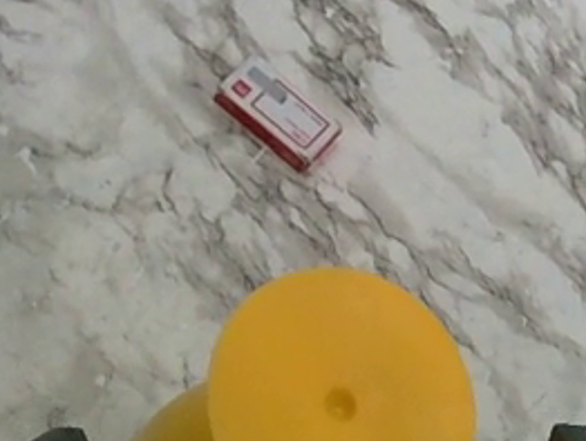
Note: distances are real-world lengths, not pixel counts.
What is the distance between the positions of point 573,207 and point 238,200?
0.760ft

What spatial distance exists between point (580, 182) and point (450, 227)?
0.11m

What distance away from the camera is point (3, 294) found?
0.46 m

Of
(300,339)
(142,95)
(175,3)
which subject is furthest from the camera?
(175,3)

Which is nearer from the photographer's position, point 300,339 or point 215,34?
point 300,339

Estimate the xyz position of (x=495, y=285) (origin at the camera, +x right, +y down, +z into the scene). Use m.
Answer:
(0.127, 0.041, 0.546)

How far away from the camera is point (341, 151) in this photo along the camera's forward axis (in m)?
0.56

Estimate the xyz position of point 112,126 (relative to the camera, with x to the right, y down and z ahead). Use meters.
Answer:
(-0.101, -0.052, 0.519)

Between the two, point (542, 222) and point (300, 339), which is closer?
point (300, 339)

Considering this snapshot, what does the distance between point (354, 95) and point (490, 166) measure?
102 millimetres

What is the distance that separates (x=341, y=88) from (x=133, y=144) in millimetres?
141

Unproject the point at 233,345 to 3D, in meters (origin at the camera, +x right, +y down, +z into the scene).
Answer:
(-0.015, 0.032, 0.226)

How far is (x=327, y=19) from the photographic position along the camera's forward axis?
1.958ft

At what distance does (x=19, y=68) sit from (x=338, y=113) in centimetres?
18.9

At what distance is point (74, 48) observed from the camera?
534 mm

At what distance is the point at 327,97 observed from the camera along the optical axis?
0.57 m

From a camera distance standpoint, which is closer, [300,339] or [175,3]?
[300,339]

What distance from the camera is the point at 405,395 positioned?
236 millimetres

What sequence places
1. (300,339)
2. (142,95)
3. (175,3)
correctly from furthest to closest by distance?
1. (175,3)
2. (142,95)
3. (300,339)

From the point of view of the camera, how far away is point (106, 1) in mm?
554

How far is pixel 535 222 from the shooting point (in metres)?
0.57

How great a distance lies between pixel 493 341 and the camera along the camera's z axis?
0.53 m
